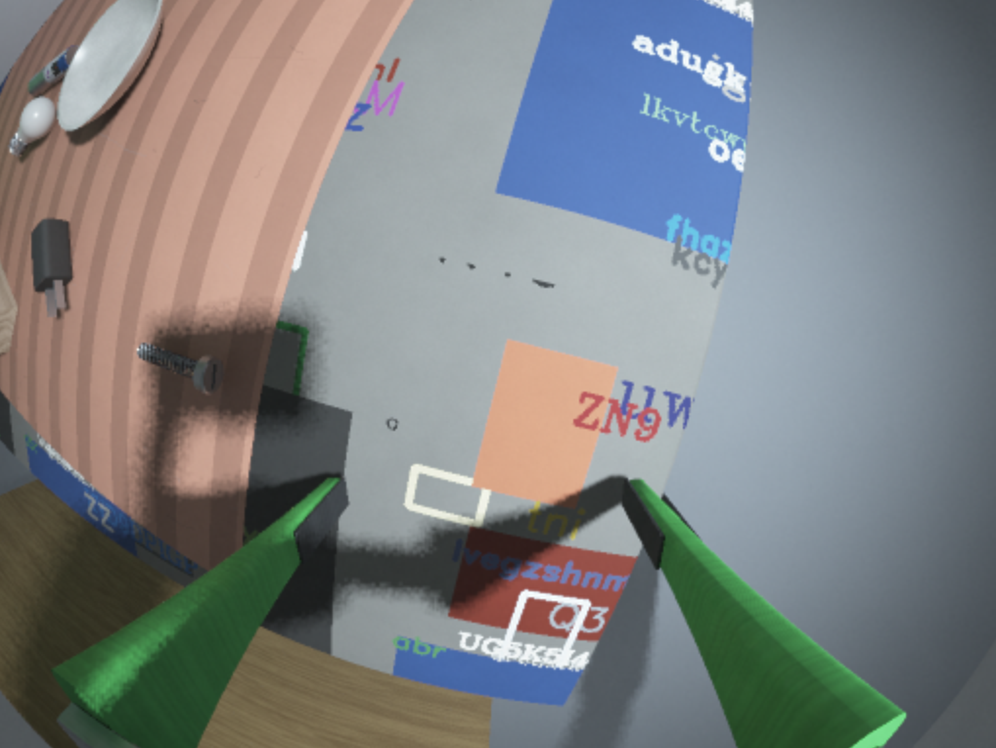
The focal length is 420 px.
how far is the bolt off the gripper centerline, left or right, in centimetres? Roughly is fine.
11 centimetres left, roughly.
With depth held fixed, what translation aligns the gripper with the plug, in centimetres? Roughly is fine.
Shift 24 centimetres left and 11 centimetres up.
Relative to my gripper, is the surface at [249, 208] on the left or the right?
I'm going with left.
